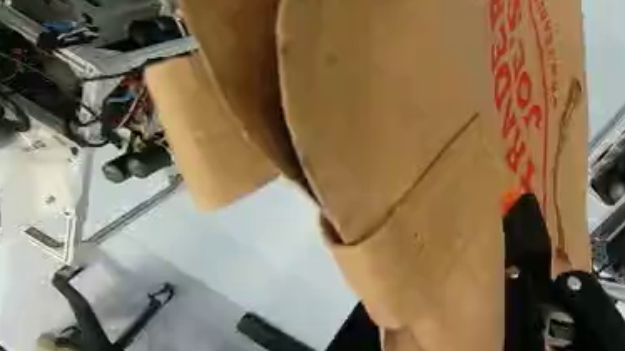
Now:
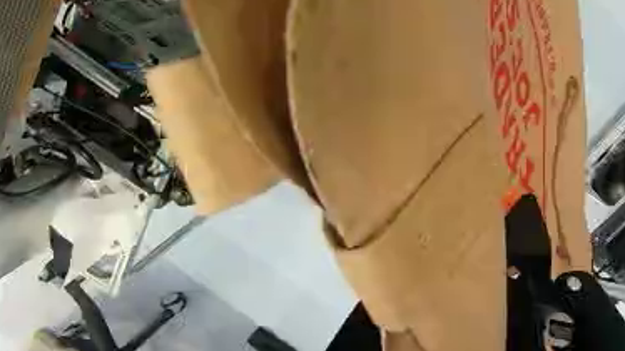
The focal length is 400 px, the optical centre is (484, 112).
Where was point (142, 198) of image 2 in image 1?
[75, 151]
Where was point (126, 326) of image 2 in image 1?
[118, 322]
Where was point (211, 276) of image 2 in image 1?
[194, 263]
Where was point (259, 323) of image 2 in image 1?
[247, 309]
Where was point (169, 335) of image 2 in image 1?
[159, 326]
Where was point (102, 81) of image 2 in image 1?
[22, 27]
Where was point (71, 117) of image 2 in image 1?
[0, 72]
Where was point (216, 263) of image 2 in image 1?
[197, 248]
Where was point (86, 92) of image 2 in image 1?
[14, 46]
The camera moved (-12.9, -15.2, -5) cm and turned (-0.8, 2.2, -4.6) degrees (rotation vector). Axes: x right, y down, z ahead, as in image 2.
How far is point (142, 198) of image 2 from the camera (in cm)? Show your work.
In image 1: (75, 151)
Lens distortion: too large to triangulate
Depth by eye ~ 70.3 cm
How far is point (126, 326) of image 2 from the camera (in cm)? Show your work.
In image 1: (118, 322)
Lens distortion: too large to triangulate
Depth by eye ~ 147.4 cm
